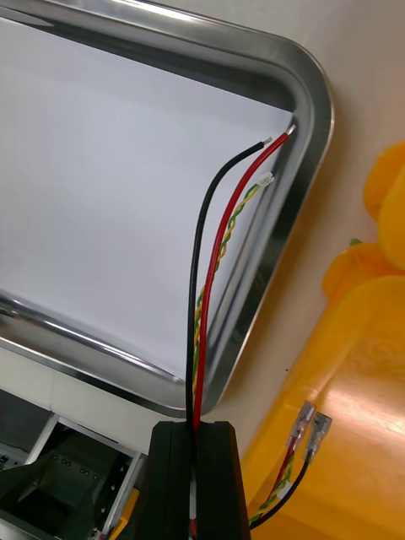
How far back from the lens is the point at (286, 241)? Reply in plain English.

7.3in.

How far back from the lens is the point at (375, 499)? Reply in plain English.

11.2in.

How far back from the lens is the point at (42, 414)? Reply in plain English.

23.7in.

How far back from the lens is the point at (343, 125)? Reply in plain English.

7.2in.

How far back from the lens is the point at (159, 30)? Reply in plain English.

6.4in.

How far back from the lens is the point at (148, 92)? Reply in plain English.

7.8in.

